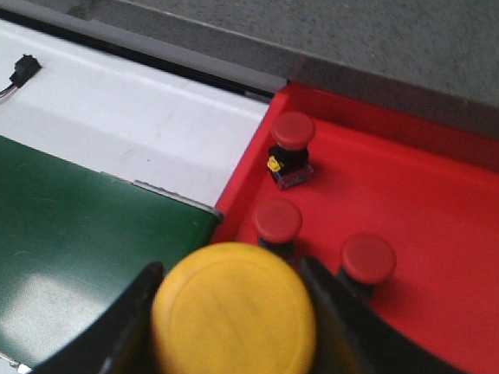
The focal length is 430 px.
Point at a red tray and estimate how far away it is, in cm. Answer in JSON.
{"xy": [439, 207], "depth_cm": 39.9}
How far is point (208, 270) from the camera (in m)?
0.092
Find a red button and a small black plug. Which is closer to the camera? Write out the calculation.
Red button: at (277, 218), depth ~ 32.0 cm
Small black plug: at (27, 65), depth ~ 51.1 cm
Comparison: 32.0 < 51.1
Closer to the camera: red button
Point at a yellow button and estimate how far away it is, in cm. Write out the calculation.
Location: (233, 322)
Opposite edges: (152, 318), (314, 318)
Size in the image = 314 - 152 = 162 px
True size ~ 3.4 cm
Distance = focal length * true size / size in the image = 430 * 3.4 / 162 = 9.0 cm
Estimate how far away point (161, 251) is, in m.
0.321
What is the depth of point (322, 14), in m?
0.414
